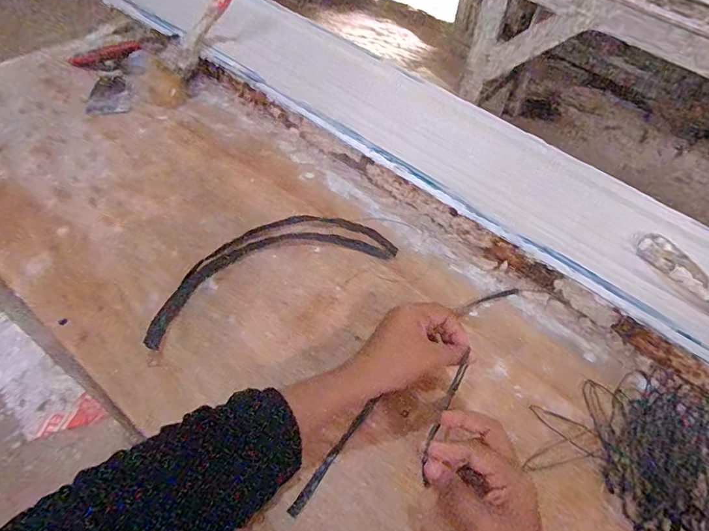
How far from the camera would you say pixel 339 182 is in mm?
621

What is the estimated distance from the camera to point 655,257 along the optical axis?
0.48m

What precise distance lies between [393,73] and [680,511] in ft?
2.20

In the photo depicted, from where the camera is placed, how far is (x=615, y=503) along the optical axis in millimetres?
401

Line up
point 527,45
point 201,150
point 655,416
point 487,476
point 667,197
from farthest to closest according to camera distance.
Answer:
point 667,197, point 527,45, point 201,150, point 655,416, point 487,476

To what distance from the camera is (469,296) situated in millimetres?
526

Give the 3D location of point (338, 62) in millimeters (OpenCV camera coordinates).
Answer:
(-27, -339, 750)

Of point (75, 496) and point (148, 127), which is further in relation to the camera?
point (148, 127)

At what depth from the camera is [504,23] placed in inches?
51.17

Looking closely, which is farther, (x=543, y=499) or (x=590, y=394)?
(x=590, y=394)

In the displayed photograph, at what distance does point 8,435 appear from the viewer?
44.72 inches

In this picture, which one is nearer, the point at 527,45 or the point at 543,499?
the point at 543,499

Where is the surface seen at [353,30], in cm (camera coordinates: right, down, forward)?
(-0.5, -134.0, 256.3)

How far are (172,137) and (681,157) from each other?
2.20 m

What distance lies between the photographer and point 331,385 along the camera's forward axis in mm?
410

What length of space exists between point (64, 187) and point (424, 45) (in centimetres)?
221.1

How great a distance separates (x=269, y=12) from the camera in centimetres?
70.3

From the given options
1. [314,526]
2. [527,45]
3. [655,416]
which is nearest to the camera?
[314,526]

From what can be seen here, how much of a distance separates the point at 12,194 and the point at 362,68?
0.52 meters

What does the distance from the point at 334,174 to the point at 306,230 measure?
0.367 feet

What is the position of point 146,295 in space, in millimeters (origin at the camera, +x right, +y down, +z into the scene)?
(-220, 32, 488)

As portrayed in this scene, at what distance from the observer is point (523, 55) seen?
130.8cm

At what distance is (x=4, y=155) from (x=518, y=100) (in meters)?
2.10
